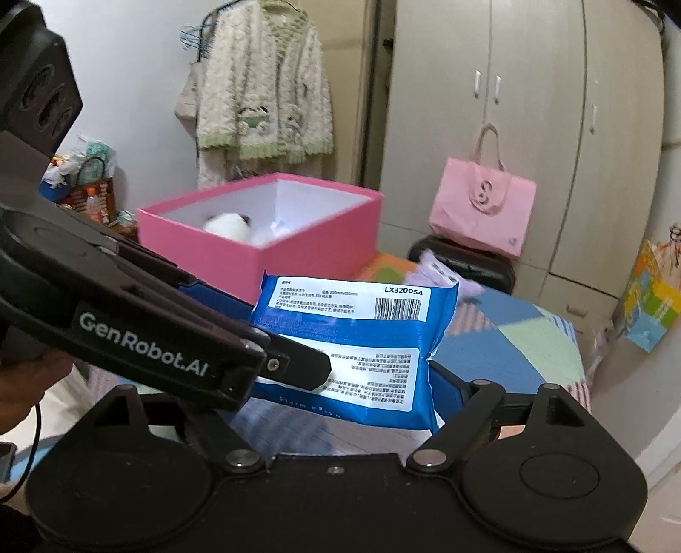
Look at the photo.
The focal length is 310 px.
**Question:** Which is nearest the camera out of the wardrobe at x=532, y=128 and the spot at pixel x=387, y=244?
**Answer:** The wardrobe at x=532, y=128.

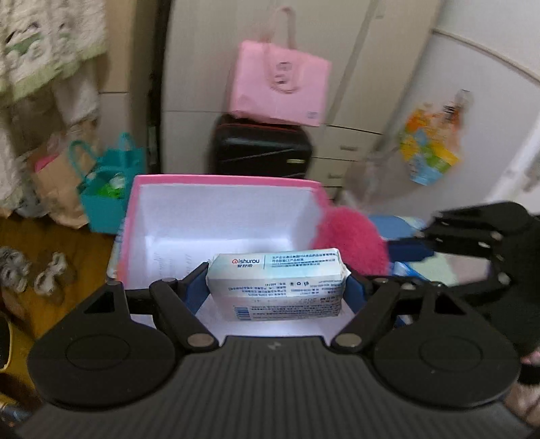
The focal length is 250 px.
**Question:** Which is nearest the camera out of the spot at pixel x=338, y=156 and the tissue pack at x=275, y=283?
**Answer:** The tissue pack at x=275, y=283.

